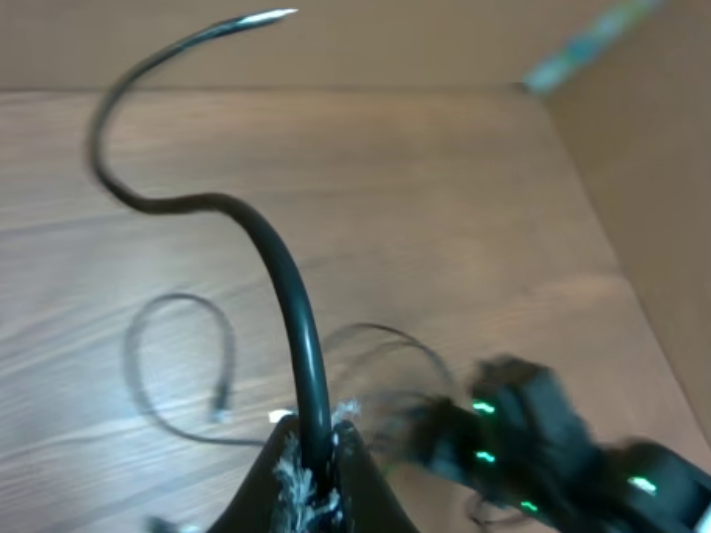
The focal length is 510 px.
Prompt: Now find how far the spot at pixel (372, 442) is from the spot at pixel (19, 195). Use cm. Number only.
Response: 47.1

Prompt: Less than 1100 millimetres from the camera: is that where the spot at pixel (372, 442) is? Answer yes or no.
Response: yes

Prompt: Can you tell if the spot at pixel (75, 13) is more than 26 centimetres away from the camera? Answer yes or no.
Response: yes

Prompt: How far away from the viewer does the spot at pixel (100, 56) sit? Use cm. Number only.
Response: 53.5

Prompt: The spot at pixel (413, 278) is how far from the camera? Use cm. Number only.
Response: 70.9

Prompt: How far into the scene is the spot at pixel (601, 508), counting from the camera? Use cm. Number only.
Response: 34.3

